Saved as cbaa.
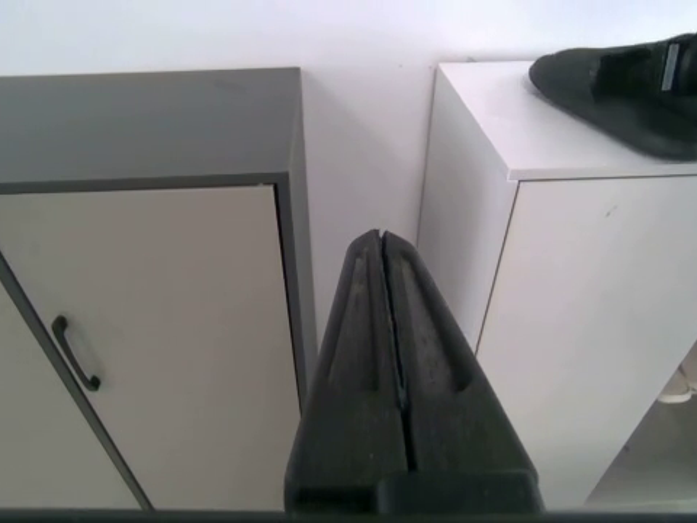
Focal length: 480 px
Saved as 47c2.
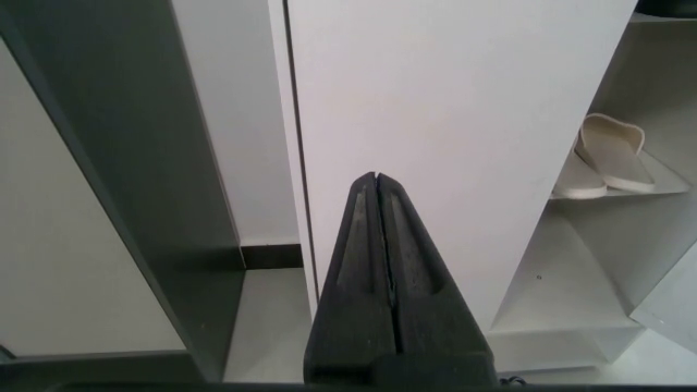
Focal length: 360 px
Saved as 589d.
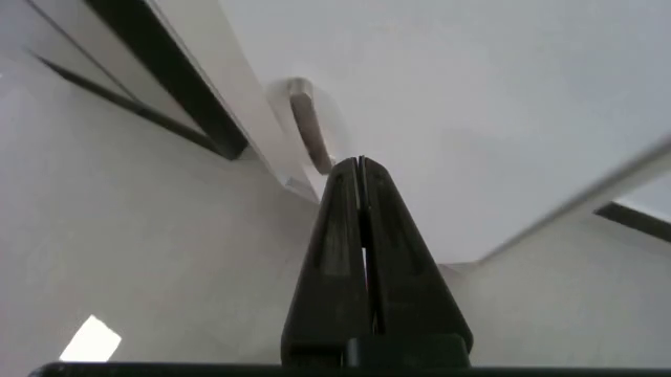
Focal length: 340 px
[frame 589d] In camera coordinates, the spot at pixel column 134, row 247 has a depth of 98 centimetres.
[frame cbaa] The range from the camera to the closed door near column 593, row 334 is 49 centimetres.
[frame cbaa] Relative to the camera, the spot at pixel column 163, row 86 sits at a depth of 51 centimetres.
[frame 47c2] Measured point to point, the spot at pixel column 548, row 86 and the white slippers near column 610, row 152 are 28 centimetres apart.
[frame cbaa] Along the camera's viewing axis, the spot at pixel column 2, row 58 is 53 centimetres out.
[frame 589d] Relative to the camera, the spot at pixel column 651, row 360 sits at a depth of 68 centimetres.
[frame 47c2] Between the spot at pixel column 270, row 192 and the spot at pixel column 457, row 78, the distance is 45 centimetres.
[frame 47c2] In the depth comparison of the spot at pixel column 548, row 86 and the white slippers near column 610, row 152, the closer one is the spot at pixel column 548, row 86.
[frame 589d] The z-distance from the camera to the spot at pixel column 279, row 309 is 86 centimetres.
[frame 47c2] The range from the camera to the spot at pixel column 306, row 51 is 25 centimetres.
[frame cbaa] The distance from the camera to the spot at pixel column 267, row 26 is 53 centimetres.
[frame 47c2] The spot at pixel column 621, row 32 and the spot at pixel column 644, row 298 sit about 42 centimetres from each other.
